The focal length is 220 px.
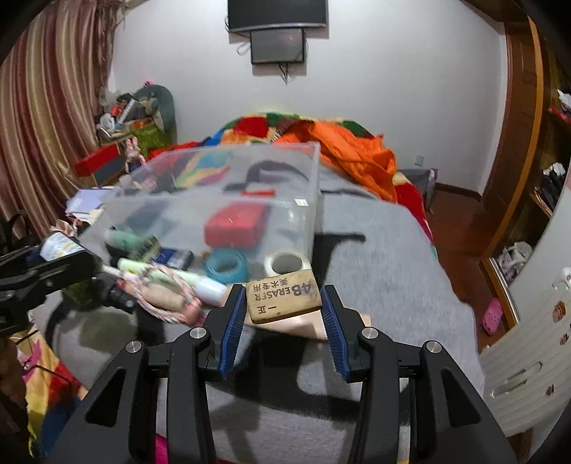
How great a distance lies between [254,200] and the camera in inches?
6.56

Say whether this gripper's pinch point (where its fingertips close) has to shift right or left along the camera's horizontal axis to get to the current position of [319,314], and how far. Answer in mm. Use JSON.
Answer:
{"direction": "right", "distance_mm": 28}

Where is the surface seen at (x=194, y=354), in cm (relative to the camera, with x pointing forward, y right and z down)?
(6.5, -3.0, 4.1)

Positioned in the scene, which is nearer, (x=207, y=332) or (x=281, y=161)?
(x=207, y=332)

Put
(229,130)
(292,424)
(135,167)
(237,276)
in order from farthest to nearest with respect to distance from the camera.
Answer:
(135,167)
(229,130)
(237,276)
(292,424)

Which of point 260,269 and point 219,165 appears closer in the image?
point 260,269

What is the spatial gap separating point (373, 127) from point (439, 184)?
0.876m

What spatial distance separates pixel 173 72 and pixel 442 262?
8.233 feet

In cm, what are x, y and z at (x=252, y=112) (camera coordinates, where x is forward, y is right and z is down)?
(160.6, -24.0, -102.4)

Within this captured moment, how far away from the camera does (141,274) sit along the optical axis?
172 millimetres

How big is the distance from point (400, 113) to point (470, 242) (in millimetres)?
1145

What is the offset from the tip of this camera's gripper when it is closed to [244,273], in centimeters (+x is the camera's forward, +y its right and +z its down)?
(6.0, -3.3, -0.5)

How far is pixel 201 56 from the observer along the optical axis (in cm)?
126.9

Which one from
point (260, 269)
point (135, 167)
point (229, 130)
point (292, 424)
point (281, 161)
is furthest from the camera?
point (135, 167)

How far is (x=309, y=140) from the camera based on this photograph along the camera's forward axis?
556mm

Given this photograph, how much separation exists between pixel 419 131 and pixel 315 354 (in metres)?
1.995

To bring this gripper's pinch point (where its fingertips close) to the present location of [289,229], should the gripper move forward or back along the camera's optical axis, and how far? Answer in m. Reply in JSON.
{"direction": "forward", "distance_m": 0.049}

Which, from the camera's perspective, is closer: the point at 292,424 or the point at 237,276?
the point at 292,424

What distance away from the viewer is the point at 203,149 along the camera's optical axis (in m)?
0.307

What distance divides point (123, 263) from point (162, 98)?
1946mm

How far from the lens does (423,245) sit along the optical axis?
0.237 meters

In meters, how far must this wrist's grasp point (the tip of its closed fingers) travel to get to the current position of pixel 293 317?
0.036

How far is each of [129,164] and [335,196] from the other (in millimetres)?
1237

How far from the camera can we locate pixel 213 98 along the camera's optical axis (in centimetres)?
153.1

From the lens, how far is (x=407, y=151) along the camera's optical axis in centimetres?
159.7

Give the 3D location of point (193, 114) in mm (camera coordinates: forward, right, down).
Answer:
(1630, -781, -1086)

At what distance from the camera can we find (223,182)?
1.101 feet
